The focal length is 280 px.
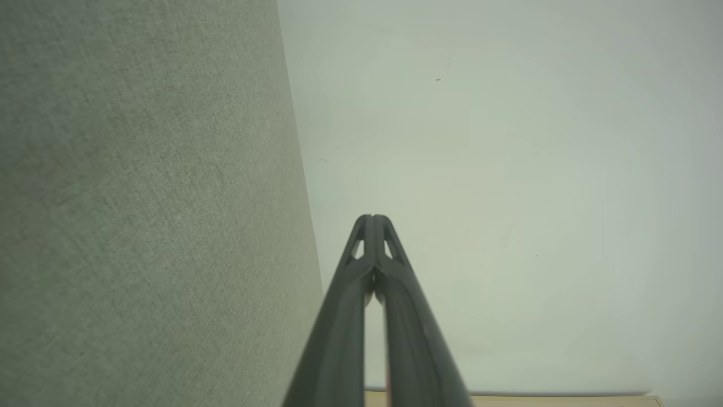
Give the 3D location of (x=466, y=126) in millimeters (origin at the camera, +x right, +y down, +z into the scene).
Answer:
(196, -166, 514)

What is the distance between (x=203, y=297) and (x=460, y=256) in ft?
1.884

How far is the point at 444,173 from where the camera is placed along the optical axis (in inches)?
22.07

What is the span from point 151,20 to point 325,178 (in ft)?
1.497

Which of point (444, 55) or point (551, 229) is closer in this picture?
point (444, 55)

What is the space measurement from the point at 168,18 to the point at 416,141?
442 mm

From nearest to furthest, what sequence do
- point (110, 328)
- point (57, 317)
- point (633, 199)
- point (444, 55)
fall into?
point (57, 317) → point (110, 328) → point (444, 55) → point (633, 199)

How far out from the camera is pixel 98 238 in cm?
12.4

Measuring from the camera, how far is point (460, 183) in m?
0.568

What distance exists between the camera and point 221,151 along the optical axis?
216 mm

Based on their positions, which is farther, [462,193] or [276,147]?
[462,193]

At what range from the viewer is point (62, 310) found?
4.35 inches

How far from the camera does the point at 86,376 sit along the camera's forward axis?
0.396 ft

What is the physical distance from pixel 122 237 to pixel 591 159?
0.688 meters

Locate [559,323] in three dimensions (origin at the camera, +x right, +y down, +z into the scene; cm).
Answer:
(52.8, 29.0, 71.7)

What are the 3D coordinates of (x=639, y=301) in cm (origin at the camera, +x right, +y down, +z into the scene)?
(69.9, 21.8, 65.7)

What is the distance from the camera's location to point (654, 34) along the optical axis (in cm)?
41.1

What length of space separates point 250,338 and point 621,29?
2.277ft

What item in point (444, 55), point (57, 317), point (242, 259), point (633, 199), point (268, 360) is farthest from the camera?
point (633, 199)

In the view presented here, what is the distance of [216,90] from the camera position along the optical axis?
20.9cm

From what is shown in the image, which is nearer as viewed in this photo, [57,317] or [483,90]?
[57,317]

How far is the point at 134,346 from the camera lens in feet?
0.478

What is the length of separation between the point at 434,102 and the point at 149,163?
47.0cm
